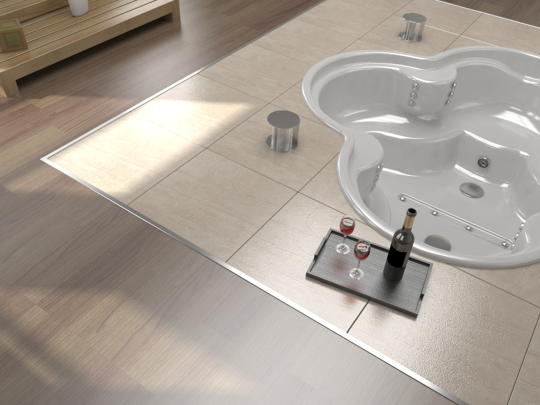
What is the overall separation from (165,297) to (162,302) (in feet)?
0.06

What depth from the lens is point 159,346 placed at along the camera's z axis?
5.27 feet

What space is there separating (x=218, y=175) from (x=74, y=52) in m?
1.25

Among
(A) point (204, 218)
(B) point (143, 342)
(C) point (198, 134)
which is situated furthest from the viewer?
(C) point (198, 134)

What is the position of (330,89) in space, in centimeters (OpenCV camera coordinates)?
(36, -67, 307)

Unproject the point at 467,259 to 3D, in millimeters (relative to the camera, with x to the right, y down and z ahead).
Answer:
(727, 211, 1900)

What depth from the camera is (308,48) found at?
3173 mm

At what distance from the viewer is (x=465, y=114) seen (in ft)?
11.2

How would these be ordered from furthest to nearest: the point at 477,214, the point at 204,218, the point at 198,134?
the point at 477,214
the point at 198,134
the point at 204,218

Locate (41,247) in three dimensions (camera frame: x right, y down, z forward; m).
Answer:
(-0.83, 0.16, 1.89)

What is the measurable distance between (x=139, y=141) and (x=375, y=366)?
1.45 m

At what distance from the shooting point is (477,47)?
10.6 feet

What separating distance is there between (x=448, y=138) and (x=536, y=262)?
1.46 m

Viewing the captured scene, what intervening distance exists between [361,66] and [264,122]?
36.6 inches

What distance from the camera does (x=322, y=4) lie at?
370cm

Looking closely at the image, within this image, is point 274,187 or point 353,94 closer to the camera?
point 274,187

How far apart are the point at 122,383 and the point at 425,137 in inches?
94.0

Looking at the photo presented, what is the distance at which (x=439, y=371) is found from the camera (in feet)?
5.18

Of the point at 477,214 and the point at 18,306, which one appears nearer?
the point at 18,306

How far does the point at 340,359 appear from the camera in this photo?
1.60 m

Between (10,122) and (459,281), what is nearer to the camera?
(459,281)

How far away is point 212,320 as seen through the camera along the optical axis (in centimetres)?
169

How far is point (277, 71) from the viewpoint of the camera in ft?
9.63
